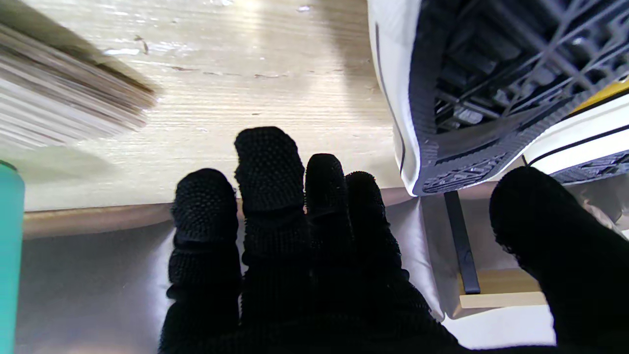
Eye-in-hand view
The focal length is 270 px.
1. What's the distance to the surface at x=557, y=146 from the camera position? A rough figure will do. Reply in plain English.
The surface at x=557, y=146 is at a depth of 183 millimetres.
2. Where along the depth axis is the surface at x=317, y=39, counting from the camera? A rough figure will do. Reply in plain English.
The surface at x=317, y=39 sits 119 millimetres from the camera.
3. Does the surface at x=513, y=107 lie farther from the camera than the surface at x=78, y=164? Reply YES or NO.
NO
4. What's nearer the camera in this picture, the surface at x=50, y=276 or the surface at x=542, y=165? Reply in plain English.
Between the surface at x=50, y=276 and the surface at x=542, y=165, the one closer to the camera is the surface at x=542, y=165.
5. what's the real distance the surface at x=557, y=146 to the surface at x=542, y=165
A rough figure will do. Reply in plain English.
distance from the surface at x=557, y=146 to the surface at x=542, y=165 is roughly 17 millimetres
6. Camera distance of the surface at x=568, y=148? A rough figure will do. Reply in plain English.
The depth of the surface at x=568, y=148 is 178 millimetres.
